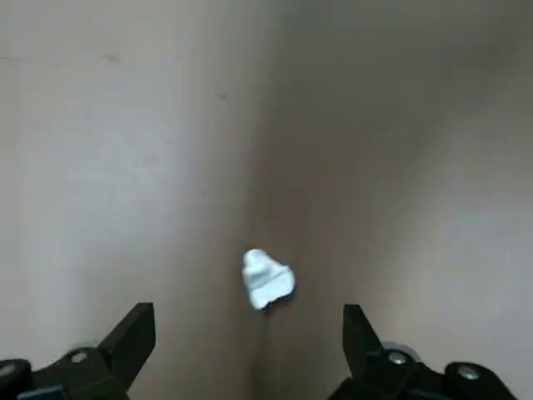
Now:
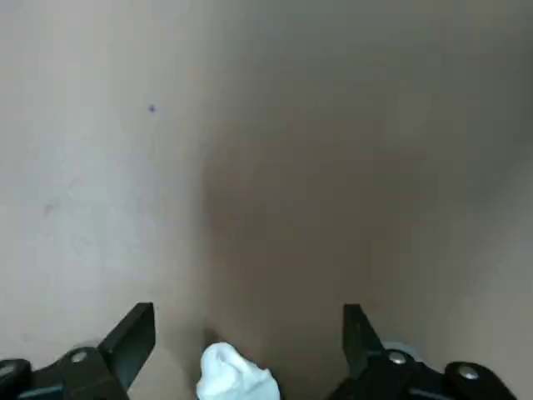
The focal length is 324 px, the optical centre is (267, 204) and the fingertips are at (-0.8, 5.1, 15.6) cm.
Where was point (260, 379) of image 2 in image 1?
[281, 270]
